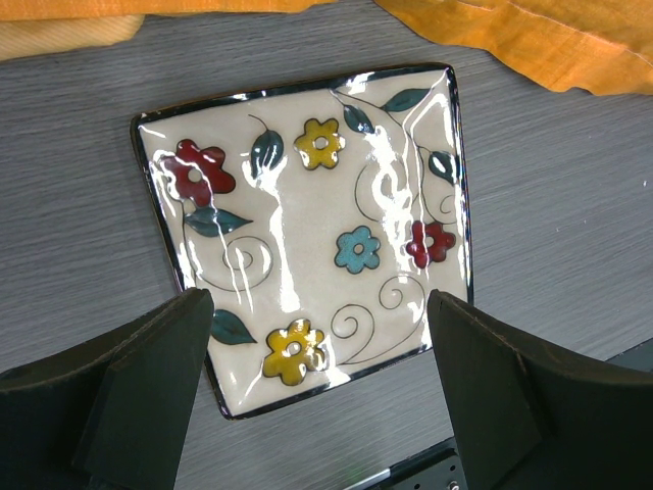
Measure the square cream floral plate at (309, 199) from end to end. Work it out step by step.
Physical span ≈ 21.2 cm
Endpoints: (175, 270), (466, 197)
Span in the image = √((466 - 175)² + (270 - 197)²) = 300 px
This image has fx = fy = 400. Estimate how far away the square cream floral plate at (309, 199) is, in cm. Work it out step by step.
Depth = focal length · physical span / span in the image = 400 · 21.2 / 300 = 28.3 cm
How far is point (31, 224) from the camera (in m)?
0.224
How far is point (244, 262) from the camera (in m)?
0.260
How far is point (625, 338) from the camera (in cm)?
44.2
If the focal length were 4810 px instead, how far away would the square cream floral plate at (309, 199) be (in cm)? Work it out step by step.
Depth = focal length · physical span / span in the image = 4810 · 21.2 / 300 = 339.9 cm
